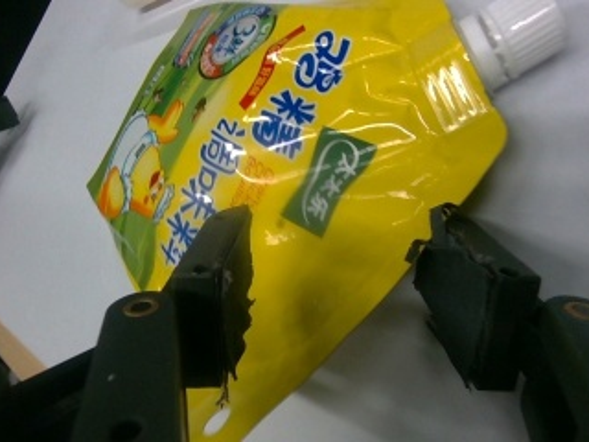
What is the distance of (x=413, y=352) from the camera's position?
0.125 metres

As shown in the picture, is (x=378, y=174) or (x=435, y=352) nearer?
(x=378, y=174)

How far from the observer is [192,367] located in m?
0.079

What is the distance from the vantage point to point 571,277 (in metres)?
0.107

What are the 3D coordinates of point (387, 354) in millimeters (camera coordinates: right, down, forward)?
(30, 43, 129)

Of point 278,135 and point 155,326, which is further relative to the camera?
point 278,135

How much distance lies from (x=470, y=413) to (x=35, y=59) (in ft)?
1.889

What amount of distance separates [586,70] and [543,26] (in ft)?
0.069

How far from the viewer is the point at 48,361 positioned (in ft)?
0.706

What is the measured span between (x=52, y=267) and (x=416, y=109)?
0.249 metres

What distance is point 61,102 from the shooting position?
14.37 inches

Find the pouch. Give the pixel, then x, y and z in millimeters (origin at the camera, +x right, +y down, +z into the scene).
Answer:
(302, 194), at (2, -8, 119)

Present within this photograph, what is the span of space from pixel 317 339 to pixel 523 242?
67 mm

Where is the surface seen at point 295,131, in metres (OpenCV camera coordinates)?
(0.000, -0.030, 0.133)

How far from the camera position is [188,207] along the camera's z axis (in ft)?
0.485

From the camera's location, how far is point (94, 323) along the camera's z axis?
0.668 feet

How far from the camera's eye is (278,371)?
107 mm

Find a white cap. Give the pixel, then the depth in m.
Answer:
(519, 34), 0.115 m
